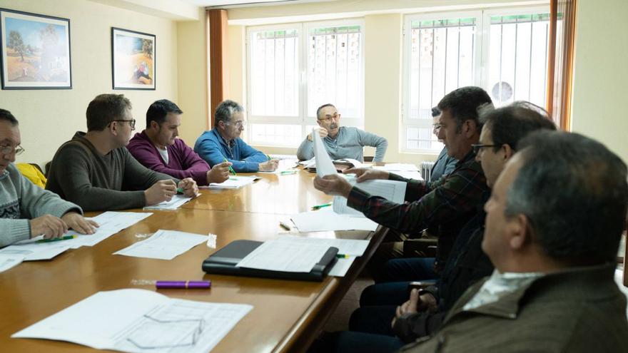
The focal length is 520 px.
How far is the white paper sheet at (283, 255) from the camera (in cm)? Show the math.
Endpoints: (236, 266), (330, 246)
Physical span ≈ 30.7 cm
Span in the image = √((330 - 236)² + (266 - 246)²) = 96 px
Depth = focal length · physical span / span in the image = 520 · 30.7 / 96 = 166.3 cm
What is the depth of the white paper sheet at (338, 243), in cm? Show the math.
Endpoints: (275, 238), (368, 244)
Physical span ≈ 33.6 cm
Span in the image = √((368 - 275)² + (244 - 238)²) = 93 px
Depth = focal length · physical span / span in the image = 520 · 33.6 / 93 = 187.9 cm
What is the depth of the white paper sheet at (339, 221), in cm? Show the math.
Endpoints: (293, 224), (376, 223)
Physical span ≈ 36.1 cm
Span in the image = √((376 - 293)² + (224 - 223)²) = 83 px
Depth = focal length · physical span / span in the image = 520 · 36.1 / 83 = 226.2 cm
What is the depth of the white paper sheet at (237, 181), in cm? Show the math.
Endpoints: (207, 187), (260, 178)
Physical span ≈ 35.1 cm
Span in the image = √((260 - 207)² + (187 - 178)²) = 54 px
Depth = focal length · physical span / span in the image = 520 · 35.1 / 54 = 338.0 cm
